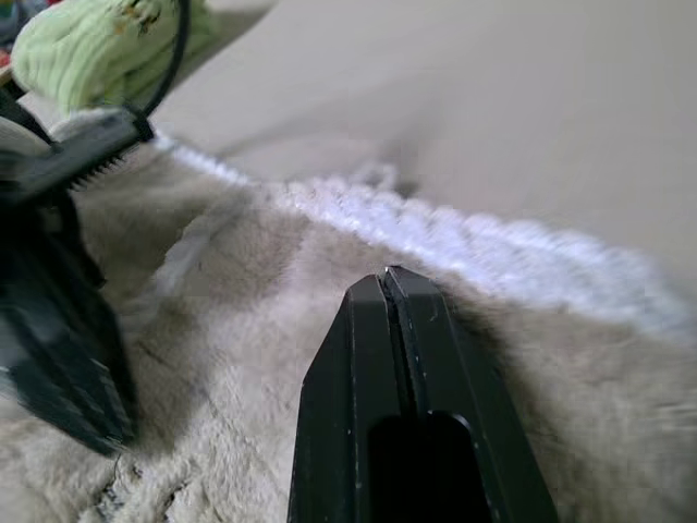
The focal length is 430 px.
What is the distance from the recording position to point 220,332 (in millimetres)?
109

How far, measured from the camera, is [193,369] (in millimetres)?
104

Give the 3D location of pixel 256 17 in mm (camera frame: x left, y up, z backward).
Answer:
(72, 200, -354)

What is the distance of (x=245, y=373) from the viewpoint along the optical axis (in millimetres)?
99

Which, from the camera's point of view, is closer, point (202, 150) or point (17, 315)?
point (17, 315)

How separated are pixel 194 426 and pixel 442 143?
11.6cm

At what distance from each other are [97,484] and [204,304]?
4.6 cm

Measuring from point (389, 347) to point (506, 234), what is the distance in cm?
4.7

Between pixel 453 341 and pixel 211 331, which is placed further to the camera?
pixel 211 331

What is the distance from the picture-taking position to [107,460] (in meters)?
0.095

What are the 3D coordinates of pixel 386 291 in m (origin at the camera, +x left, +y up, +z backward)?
(-0.008, -0.006, -0.084)

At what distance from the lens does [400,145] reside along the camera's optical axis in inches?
6.19

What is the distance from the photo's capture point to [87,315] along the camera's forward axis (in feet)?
0.320

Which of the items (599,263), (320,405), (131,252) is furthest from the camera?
(131,252)

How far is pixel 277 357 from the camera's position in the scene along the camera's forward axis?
9.8 cm

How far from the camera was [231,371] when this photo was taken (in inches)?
3.96

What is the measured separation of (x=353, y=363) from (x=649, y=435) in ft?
0.151

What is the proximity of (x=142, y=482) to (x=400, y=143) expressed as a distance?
129 millimetres

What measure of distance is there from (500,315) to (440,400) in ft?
0.101

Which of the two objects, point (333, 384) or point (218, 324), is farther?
point (218, 324)

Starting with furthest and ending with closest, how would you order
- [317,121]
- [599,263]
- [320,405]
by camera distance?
1. [317,121]
2. [599,263]
3. [320,405]

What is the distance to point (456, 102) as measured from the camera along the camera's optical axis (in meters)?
0.167

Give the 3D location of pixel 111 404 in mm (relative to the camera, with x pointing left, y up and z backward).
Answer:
(49, -31, -92)
